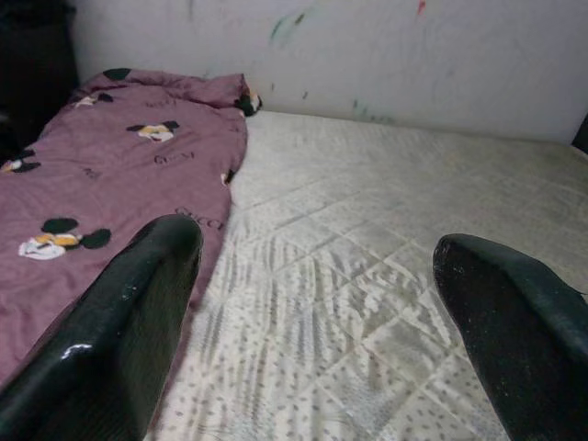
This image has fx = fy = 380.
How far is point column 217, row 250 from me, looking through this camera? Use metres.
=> 0.658 m
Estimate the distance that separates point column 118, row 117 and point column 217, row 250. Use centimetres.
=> 61.7 cm
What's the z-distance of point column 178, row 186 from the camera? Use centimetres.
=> 77.3 cm
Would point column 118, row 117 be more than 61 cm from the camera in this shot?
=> Yep
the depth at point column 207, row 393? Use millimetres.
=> 449 mm
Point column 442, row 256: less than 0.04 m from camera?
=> Nope
